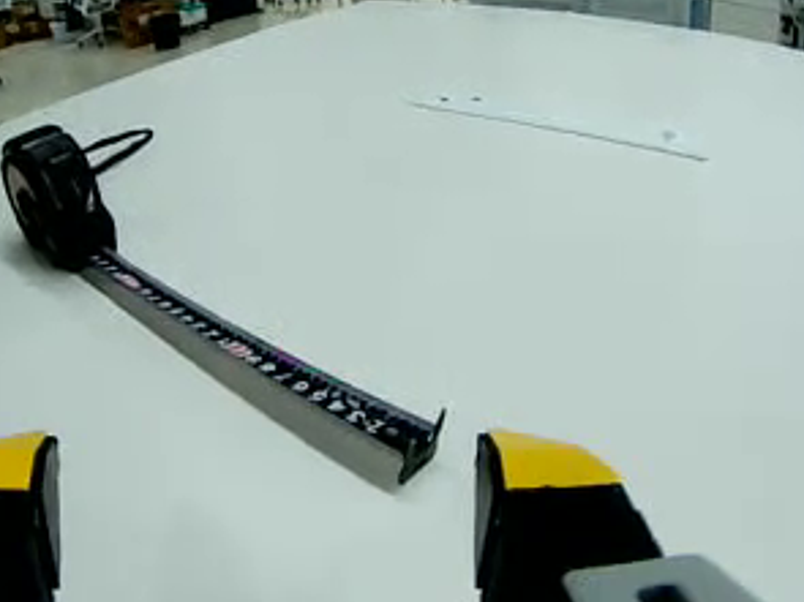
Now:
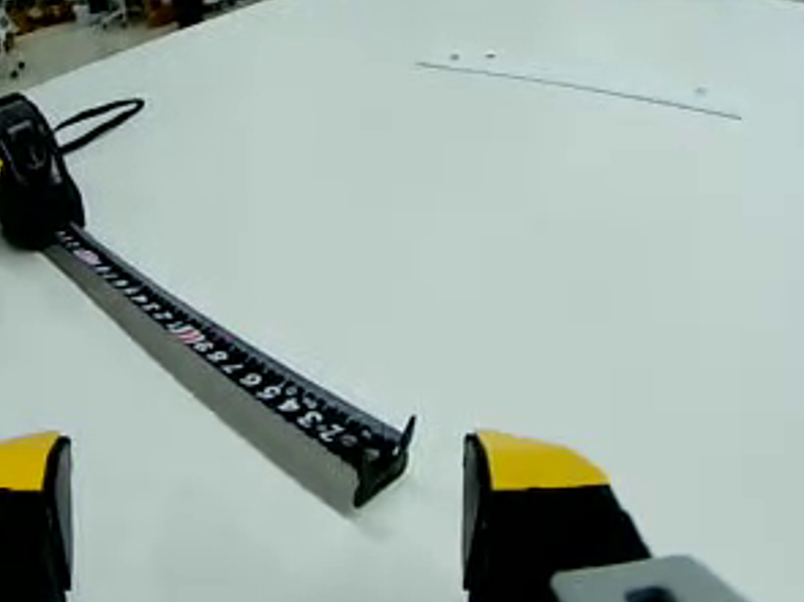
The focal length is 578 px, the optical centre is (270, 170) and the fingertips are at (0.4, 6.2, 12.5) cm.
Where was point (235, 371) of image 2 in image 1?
[286, 380]
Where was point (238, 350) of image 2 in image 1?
[285, 361]
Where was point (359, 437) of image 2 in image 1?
[399, 429]
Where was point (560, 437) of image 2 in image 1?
[568, 438]
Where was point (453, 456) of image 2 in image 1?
[469, 453]
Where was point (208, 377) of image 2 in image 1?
[260, 386]
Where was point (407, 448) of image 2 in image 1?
[438, 437]
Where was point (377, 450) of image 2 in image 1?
[415, 439]
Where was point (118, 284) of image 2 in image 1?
[162, 306]
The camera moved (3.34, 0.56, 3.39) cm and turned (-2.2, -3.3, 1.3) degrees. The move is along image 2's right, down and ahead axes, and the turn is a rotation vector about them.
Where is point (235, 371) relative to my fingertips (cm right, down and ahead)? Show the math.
In image 1: (286, 380)
Lens distortion: small
Corrected for the turn = (286, 380) rotated by (2.2, 3.3, -1.3) degrees = (323, 355)
Shift in x = 323 − 235 = 88 px
Pixels from centre = 323 − 270 = 53 px
Depth = (focal length × move right − pixels from centre × move ahead) / shift = (578 × 3.34 − 53 × 3.39) / 88 = (1930.52 − 179.67) / 88 = 1750.85 / 88 = 19.9 cm
Right of the camera ≈ -1.2 cm
Down from the camera ≈ 7.3 cm
Offset = (right, down, depth) − fingertips = (-1.2, 7.3, 19.9) − (0.4, 6.2, 12.5) = (-1.6, 1.1, 7.4) cm
Between the fingers? no
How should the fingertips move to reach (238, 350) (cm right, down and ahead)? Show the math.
In image 1: (285, 361)
Lens distortion: small
Corrected for the turn = (285, 361) rotated by (2.2, 3.3, -1.3) degrees = (322, 337)
Shift in x = 322 − 238 = 84 px
Pixels from centre = 322 − 270 = 52 px
Depth = (focal length × move right − pixels from centre × move ahead) / shift = (578 × 3.34 − 52 × 3.39) / 84 = (1930.52 − 176.28) / 84 = 1754.24 / 84 = 20.9 cm
Right of the camera ≈ -1.2 cm
Down from the camera ≈ 6.7 cm
Offset = (right, down, depth) − fingertips = (-1.2, 6.7, 20.9) − (0.4, 6.2, 12.5) = (-1.6, 0.5, 8.4) cm
Between the fingers? no
